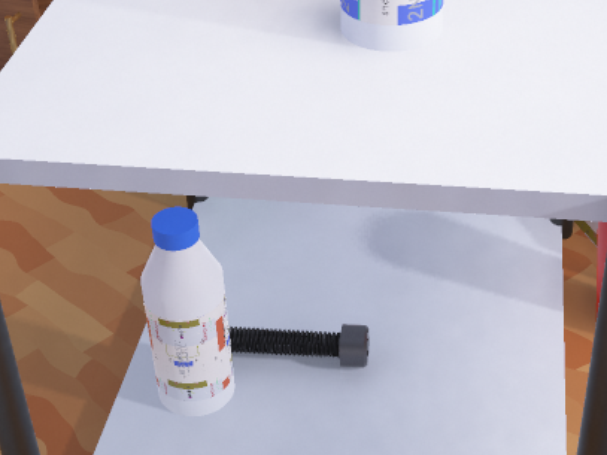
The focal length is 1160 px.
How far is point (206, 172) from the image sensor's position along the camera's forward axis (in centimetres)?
51.8

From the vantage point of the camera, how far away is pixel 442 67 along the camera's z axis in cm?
58.3

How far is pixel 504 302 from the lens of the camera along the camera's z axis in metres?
0.895

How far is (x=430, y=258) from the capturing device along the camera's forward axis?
3.088ft

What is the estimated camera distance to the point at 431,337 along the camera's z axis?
0.866m

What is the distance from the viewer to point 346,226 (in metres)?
0.981

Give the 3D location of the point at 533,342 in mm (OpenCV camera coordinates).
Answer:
(170, 85, 858)

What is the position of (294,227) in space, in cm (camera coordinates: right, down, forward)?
(-0.8, 0.0, 98.2)

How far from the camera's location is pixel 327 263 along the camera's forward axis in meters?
0.942

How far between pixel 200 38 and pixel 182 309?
205 mm

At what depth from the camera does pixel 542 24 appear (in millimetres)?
615
